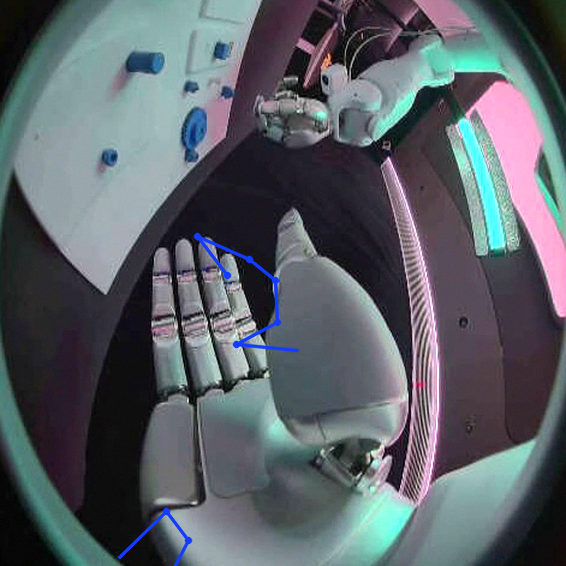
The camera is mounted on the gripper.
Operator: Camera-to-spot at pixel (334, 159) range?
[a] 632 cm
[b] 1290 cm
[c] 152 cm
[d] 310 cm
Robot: c
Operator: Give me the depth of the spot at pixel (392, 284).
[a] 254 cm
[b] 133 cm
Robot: b
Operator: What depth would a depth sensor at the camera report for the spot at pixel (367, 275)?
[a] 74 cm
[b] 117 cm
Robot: b
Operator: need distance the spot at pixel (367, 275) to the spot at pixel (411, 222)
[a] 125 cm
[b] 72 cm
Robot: a
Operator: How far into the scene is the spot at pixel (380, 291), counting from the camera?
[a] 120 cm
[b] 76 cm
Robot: a
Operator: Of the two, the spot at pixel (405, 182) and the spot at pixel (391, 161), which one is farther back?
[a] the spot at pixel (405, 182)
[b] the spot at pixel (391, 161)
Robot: b
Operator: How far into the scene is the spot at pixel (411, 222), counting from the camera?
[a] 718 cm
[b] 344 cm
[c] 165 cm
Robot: c
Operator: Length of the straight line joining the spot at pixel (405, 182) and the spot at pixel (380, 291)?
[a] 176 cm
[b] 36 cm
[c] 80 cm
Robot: a
